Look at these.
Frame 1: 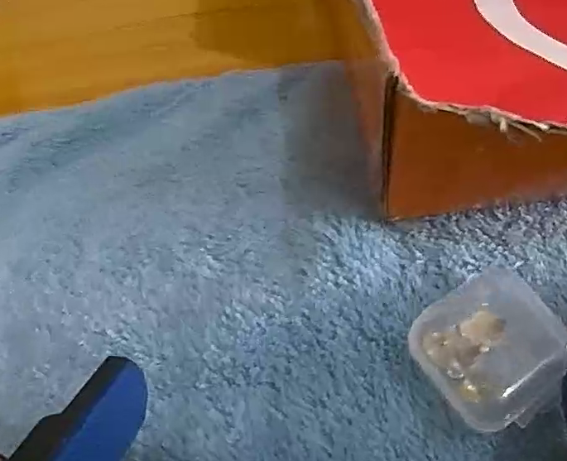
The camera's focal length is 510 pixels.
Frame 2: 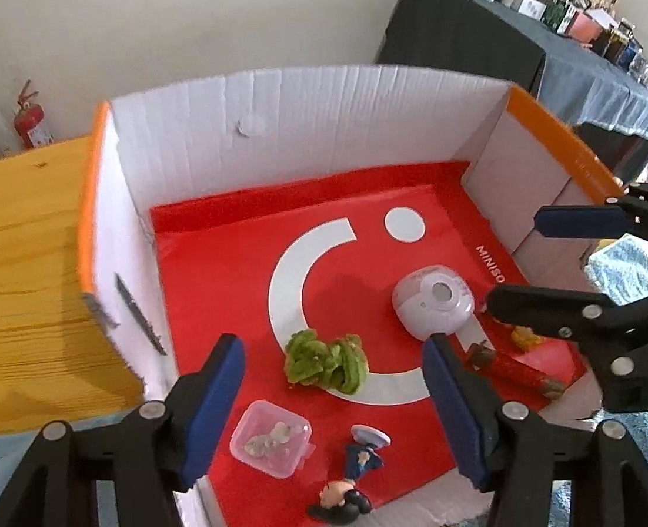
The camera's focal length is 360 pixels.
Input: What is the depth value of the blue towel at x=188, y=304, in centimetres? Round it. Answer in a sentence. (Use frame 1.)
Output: I'd estimate 14 centimeters.
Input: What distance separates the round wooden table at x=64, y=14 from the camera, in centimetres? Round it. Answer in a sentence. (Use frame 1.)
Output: The depth is 27 centimeters.
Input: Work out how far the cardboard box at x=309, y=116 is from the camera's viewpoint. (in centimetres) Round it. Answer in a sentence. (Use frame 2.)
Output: Its depth is about 20 centimeters.
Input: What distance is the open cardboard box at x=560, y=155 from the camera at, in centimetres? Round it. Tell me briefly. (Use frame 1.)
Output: 11 centimeters from the camera.
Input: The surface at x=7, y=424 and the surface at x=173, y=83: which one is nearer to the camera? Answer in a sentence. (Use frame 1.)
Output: It's the surface at x=7, y=424.
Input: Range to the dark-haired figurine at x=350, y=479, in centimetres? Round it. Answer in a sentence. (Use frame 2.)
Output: I'd estimate 15 centimeters.
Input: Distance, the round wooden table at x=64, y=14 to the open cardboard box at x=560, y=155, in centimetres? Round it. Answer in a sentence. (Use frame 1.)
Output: That's roughly 28 centimeters.
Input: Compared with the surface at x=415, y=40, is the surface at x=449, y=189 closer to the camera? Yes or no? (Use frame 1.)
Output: Yes
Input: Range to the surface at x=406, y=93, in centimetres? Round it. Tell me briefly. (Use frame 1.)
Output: Depth: 11 centimeters.
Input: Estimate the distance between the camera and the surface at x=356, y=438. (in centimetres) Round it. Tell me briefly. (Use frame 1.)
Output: Roughly 11 centimeters from the viewpoint.
